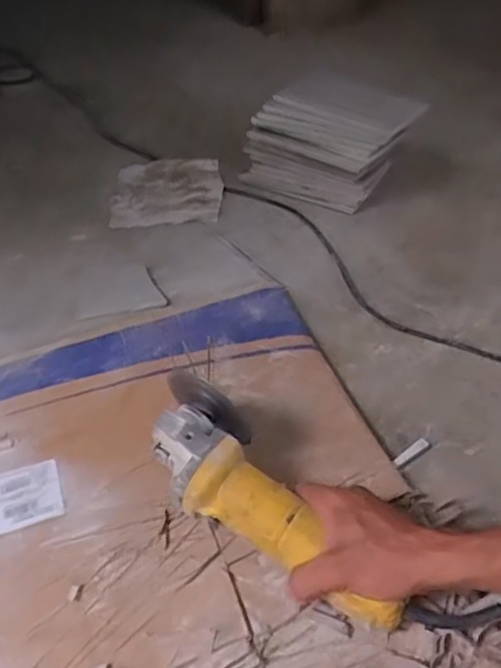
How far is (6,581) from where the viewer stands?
21.15 inches

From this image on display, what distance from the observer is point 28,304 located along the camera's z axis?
0.803m

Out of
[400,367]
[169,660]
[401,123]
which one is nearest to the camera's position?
[169,660]

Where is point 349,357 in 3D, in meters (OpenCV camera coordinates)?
(0.121, 0.029, 0.737)

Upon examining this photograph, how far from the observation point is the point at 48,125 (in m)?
1.196

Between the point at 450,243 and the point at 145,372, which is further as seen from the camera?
the point at 450,243

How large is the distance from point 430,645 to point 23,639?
33.2 cm

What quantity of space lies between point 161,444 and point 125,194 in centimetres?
53.5

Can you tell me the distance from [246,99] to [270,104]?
366 millimetres

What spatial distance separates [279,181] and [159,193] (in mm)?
194

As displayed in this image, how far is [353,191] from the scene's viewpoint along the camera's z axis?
90.5 cm

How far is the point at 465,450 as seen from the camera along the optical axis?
63.9 cm

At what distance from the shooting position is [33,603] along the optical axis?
525mm

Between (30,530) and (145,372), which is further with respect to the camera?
(145,372)

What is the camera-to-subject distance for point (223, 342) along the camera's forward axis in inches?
28.63

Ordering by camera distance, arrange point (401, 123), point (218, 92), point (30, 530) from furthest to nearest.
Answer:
point (218, 92) → point (401, 123) → point (30, 530)

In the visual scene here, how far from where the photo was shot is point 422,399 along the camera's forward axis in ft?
2.256

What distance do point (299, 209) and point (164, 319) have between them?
0.325 meters

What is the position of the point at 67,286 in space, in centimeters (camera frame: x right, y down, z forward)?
(-25.4, -6.6, 82.5)

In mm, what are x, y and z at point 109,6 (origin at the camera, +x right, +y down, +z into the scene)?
(-317, -735, 1320)

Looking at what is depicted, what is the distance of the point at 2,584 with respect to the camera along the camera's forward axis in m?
0.536

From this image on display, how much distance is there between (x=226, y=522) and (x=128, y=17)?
1.181 m
